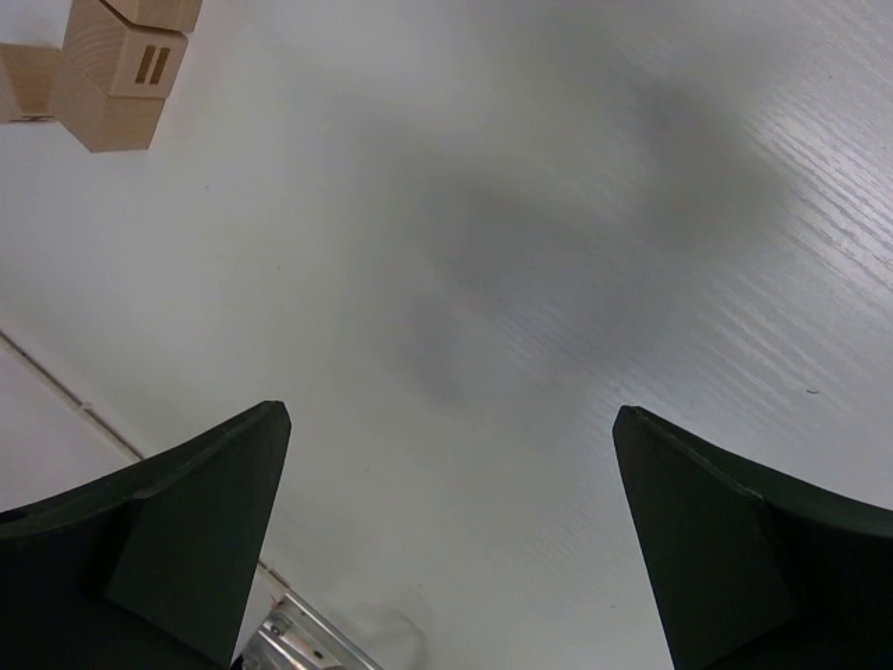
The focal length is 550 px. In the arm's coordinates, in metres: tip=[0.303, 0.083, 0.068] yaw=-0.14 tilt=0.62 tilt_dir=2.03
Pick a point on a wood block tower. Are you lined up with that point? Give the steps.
Wood block tower: pixel (126, 48)
Going straight down, the gripper lands at: (528, 325)
Offset right in the picture ≈ -0.160 m
Offset up in the picture ≈ 0.108 m
Picture right, in the arm's axes = (cos(yaw), sin(yaw)) = (cos(-0.14), sin(-0.14)) = (0.990, -0.140)
Picture up, in the arm's axes = (-sin(yaw), cos(yaw)) = (0.140, 0.990)
Move = offset right × picture right + offset up × picture up = -0.160 × (0.990, -0.140) + 0.108 × (0.140, 0.990) = (-0.143, 0.129) m
Target = tip + move = (0.303, 0.083) + (-0.143, 0.129) = (0.160, 0.212) m
Length of the move = √((-0.143)² + 0.129²) = 0.193 m
Lined up (within 0.02 m)? 0.193 ≥ 0.02, so no
